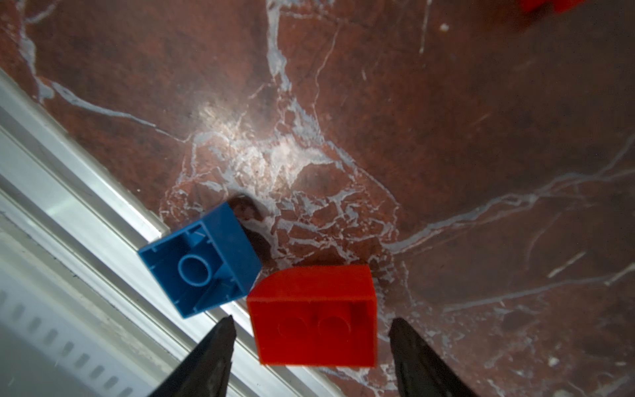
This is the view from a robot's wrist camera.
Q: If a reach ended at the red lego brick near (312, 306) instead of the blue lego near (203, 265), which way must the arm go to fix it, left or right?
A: Left
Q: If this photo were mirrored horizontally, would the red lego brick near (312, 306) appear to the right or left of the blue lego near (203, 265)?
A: Left
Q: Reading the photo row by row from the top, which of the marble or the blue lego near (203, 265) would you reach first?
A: The marble
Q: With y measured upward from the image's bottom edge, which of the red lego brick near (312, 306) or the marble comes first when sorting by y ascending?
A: The red lego brick
